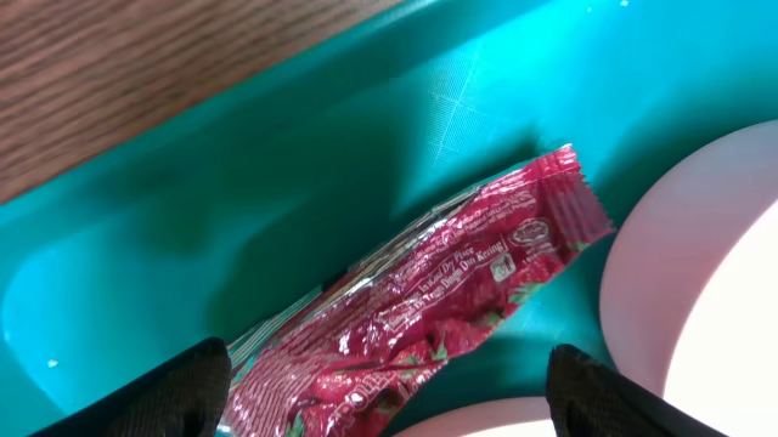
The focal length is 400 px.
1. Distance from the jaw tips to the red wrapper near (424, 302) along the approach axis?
Approximately 0.019 m.
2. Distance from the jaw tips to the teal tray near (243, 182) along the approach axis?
Approximately 0.039 m.
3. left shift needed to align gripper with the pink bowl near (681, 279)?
No.
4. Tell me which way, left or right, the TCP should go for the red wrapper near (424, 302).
That's right.
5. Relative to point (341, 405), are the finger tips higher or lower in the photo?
The finger tips are higher in the photo.
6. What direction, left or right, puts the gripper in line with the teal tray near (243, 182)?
Left, no doubt.
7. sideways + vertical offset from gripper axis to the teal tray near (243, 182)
Go 0.042 m left and 0.031 m up.
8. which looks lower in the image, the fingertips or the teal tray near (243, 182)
In the image, the fingertips appear lower than the teal tray near (243, 182).
